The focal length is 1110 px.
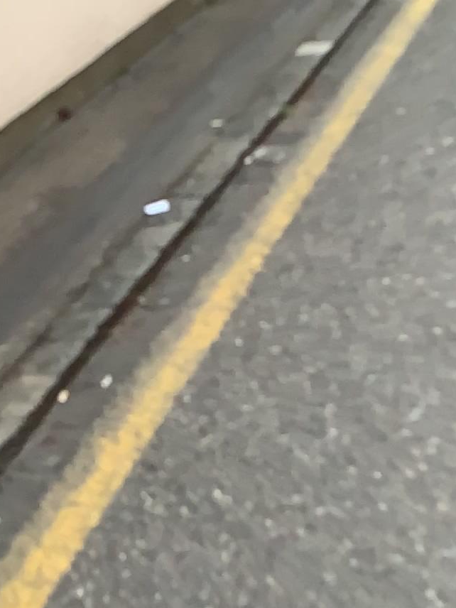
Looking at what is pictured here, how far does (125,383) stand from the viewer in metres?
2.48

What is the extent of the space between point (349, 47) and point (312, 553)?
119 inches

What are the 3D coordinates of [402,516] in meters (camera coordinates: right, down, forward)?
(0.30, 0.37, 1.96)

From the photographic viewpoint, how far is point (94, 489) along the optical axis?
7.05ft

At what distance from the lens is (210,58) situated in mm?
4548

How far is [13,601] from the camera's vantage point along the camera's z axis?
188 centimetres

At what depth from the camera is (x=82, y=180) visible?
11.4 feet

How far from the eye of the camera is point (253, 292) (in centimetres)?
278

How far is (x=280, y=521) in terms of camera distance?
1.99 m

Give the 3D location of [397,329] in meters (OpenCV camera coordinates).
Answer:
(0.38, 0.06, 2.52)

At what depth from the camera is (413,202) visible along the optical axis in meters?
3.14

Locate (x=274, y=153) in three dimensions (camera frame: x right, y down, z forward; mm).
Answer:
(151, -485, 3624)

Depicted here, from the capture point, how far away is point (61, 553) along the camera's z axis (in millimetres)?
1991
